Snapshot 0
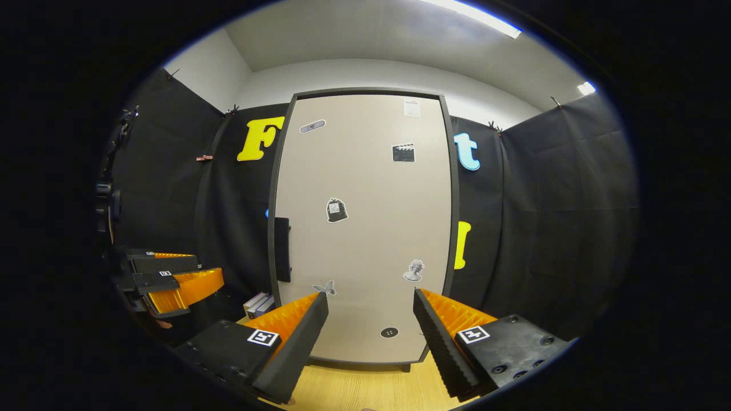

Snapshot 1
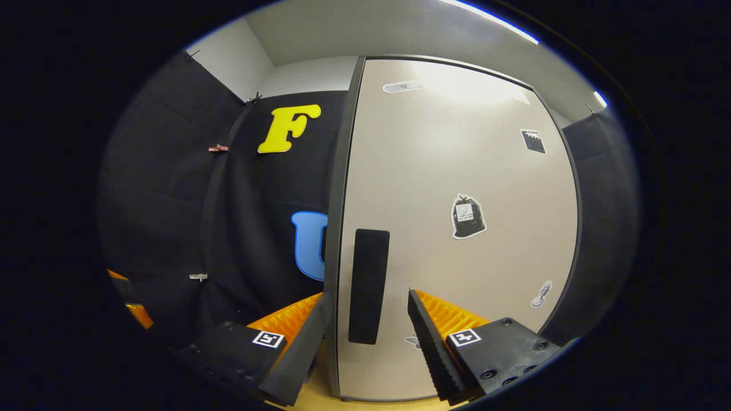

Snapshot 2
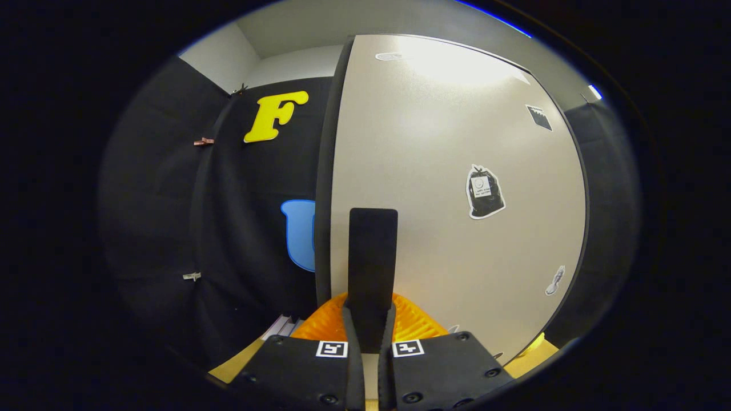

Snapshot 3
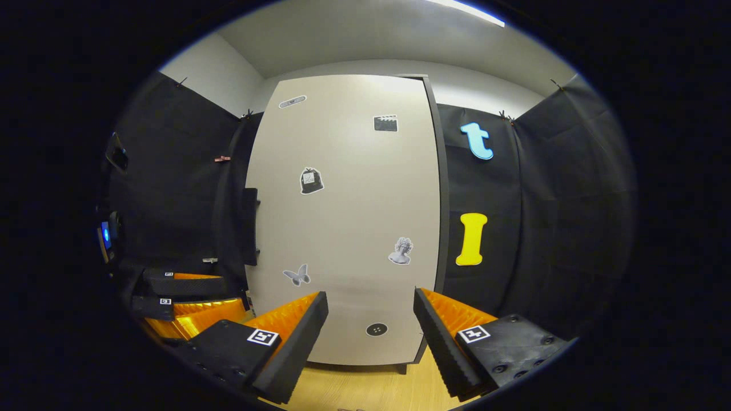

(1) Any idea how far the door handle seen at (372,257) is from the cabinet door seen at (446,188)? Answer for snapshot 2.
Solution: Around 8.7 cm
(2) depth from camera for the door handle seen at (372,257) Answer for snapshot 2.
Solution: Around 11.1 cm
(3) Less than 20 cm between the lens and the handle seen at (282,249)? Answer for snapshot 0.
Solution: No
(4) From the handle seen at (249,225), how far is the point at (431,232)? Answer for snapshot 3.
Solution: Around 31.1 cm
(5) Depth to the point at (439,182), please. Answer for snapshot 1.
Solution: Around 18.0 cm
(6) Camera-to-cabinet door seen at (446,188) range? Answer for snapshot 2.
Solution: Around 14.0 cm
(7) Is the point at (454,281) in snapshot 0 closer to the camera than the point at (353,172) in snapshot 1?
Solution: No
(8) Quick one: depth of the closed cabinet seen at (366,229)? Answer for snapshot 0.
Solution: Around 32.9 cm
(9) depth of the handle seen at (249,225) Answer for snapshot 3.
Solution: Around 28.3 cm
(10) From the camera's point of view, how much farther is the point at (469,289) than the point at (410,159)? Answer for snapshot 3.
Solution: Around 45.7 cm
